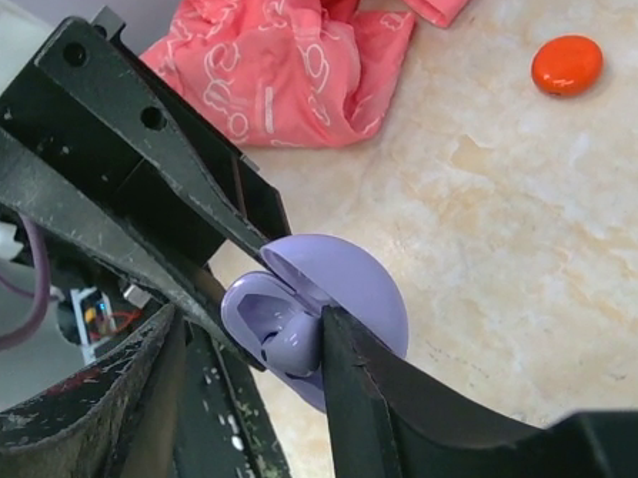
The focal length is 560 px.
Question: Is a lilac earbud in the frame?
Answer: Yep.

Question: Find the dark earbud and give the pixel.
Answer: I'd need a view that shows the dark earbud, and this one doesn't.

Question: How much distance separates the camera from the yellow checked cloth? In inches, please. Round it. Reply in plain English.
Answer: This photo doesn't show any yellow checked cloth.

